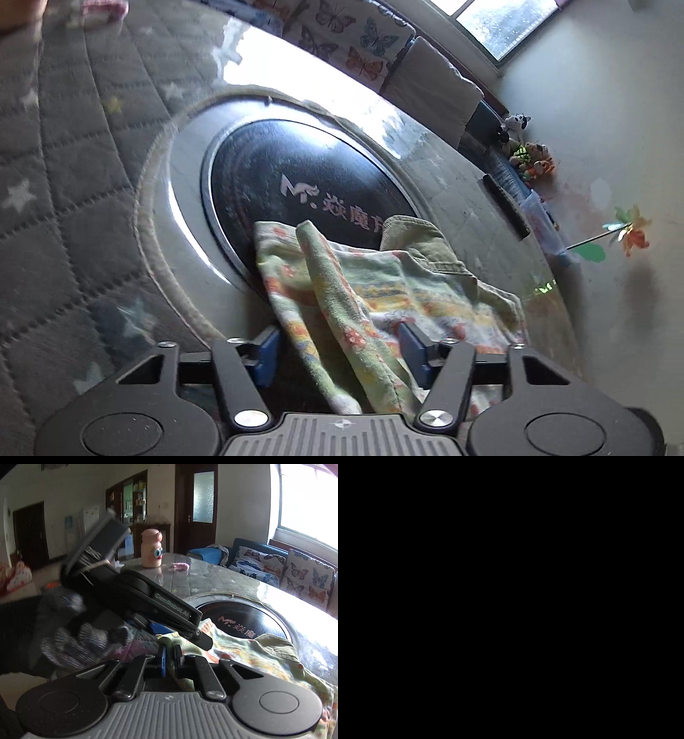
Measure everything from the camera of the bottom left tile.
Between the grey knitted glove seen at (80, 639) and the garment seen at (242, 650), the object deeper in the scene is the garment.
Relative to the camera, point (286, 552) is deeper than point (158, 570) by 769mm.
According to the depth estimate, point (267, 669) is 195mm from the camera.
